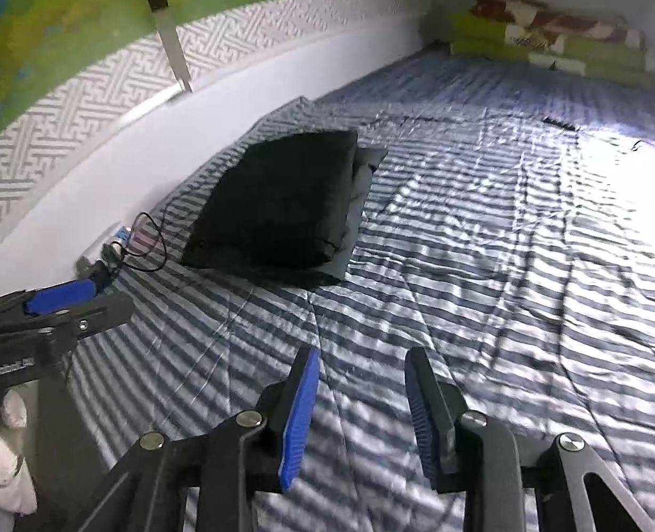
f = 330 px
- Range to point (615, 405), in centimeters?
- Around 19.4cm.
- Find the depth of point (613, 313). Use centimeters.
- Around 25.3cm.
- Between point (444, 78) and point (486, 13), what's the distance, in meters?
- Around 0.446m.
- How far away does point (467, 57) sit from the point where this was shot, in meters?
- Around 1.119m.
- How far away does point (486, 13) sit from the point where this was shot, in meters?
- Around 0.915m.
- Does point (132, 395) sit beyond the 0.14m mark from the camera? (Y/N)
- Y.
